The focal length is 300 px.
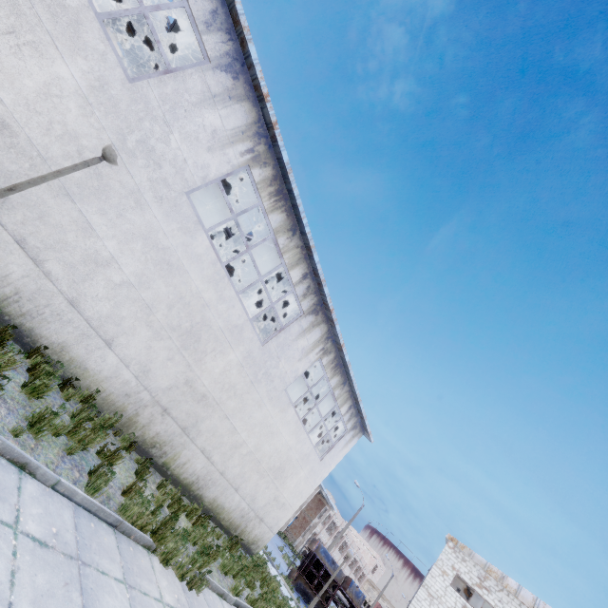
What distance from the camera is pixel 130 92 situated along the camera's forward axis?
6711 mm

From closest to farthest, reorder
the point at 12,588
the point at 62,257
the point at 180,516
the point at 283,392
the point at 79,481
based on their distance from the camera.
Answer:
the point at 12,588, the point at 79,481, the point at 62,257, the point at 180,516, the point at 283,392

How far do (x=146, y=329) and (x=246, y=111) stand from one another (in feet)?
21.5

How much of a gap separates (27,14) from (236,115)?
13.8ft

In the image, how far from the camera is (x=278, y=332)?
1131cm

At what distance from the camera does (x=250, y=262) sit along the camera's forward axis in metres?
17.7

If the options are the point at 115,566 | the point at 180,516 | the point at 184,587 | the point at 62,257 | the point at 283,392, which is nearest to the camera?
the point at 115,566

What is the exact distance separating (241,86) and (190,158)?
2431mm

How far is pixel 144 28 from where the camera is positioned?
39.8 feet

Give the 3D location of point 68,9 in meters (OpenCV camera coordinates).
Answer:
(-4.49, -5.63, 5.80)

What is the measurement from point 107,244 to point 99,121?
2.62m

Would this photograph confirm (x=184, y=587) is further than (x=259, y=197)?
No

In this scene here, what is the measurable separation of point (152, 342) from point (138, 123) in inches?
214

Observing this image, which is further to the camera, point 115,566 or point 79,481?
point 79,481

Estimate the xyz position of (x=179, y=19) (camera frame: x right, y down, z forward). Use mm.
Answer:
(-3952, -9001, 9617)

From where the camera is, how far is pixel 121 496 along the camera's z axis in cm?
618

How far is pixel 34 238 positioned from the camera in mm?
6367

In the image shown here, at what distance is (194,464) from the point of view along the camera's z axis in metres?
10.4

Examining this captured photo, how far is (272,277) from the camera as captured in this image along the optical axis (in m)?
15.9

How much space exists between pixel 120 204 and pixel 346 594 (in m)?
25.3

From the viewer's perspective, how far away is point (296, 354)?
12.1 m

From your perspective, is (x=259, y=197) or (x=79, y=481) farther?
(x=259, y=197)

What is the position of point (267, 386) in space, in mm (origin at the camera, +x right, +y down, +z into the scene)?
(-1396, 3136, 11602)
